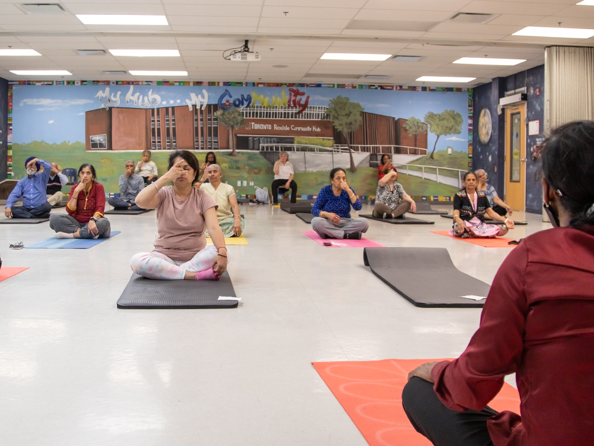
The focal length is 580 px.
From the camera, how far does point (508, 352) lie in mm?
1122

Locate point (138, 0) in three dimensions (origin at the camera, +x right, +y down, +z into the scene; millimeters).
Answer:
(-1970, -2762, 7221)

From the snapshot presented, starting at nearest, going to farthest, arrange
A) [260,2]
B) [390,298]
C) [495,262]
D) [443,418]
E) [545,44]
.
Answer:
1. [443,418]
2. [390,298]
3. [495,262]
4. [260,2]
5. [545,44]

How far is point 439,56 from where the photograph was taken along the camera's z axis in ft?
35.0

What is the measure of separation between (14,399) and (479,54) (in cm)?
1004

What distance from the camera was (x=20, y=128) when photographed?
13.5 metres

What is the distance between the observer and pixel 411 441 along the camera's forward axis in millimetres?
1815

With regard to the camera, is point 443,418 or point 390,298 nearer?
point 443,418

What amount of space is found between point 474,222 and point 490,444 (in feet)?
21.0

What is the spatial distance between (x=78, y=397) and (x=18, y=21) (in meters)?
7.63

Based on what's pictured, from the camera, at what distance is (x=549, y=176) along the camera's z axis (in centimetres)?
117

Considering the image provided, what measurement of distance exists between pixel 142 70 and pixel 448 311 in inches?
405

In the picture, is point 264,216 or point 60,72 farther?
point 60,72

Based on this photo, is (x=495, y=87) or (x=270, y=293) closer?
(x=270, y=293)

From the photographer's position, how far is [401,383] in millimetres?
2309

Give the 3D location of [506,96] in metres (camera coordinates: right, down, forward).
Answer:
(4.53, -2.74, 12.77)

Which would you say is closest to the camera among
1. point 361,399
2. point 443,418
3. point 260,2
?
point 443,418

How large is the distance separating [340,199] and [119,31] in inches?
177

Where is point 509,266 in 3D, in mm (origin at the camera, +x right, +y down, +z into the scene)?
(401, 81, 1114)

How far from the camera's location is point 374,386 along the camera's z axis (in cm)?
228

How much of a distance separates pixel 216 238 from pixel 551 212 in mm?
2923

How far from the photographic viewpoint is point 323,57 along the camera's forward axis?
35.8 feet

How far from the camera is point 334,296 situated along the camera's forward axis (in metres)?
3.89
